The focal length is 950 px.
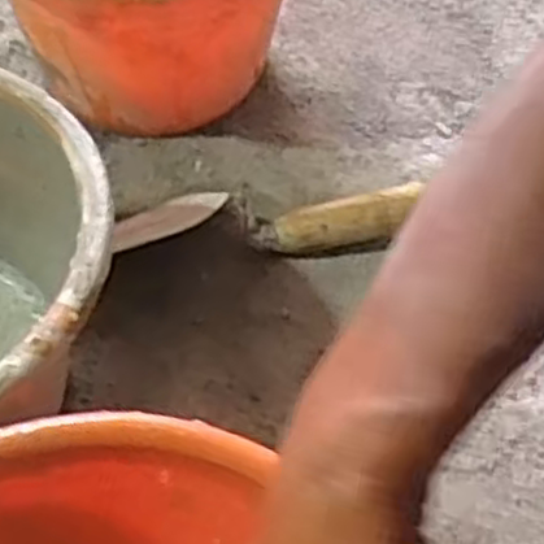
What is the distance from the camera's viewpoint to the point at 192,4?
2.133ft

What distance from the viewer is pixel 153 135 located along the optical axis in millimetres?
779

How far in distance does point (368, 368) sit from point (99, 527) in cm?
20.4

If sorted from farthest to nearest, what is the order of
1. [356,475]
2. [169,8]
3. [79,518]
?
[169,8], [79,518], [356,475]

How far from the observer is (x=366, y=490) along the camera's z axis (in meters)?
0.306

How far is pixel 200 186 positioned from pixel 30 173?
186 mm

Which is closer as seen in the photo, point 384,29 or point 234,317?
point 234,317

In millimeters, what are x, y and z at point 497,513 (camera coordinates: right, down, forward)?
(138, 148, 609)

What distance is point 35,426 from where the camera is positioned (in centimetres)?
41.9

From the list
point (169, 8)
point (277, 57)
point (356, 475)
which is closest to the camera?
point (356, 475)

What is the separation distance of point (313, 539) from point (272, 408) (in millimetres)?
335

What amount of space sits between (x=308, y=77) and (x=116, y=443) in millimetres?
499

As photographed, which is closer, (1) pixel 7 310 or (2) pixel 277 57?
(1) pixel 7 310

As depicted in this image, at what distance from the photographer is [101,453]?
0.416 m

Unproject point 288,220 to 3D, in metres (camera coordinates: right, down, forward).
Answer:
(0.012, -0.038, 0.697)

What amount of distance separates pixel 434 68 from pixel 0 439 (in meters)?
0.577

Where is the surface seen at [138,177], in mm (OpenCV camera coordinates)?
(-109, -77, 770)

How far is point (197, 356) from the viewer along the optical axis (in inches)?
26.30

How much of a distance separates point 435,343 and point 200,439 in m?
0.144

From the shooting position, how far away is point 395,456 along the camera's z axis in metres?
0.306

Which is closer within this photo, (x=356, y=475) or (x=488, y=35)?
(x=356, y=475)

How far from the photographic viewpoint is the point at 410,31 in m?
0.882

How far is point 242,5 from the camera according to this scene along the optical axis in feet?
2.230
